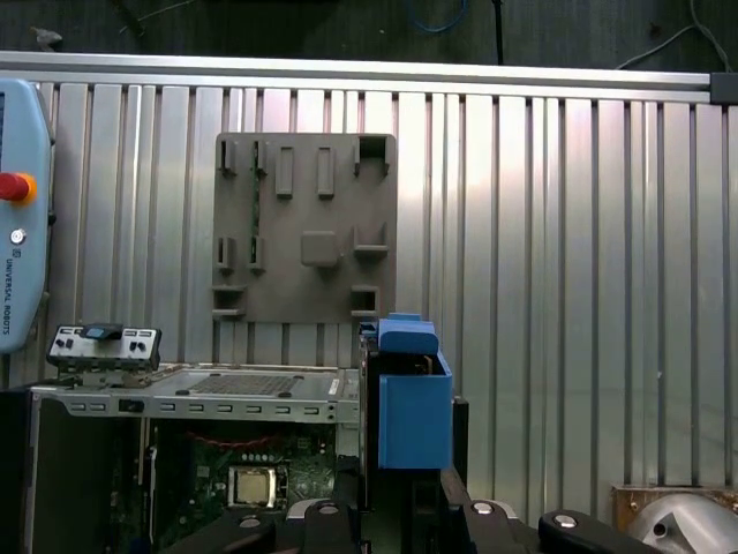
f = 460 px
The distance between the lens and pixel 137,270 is 52 cm.
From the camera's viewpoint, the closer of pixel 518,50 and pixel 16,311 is pixel 16,311.
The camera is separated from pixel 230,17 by 139 cm.
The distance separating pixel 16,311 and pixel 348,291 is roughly 35 cm.
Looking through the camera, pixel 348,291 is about 52 cm away.
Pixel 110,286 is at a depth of 52 cm.
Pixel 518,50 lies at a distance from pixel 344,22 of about 54 cm.
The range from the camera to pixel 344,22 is 139 cm.
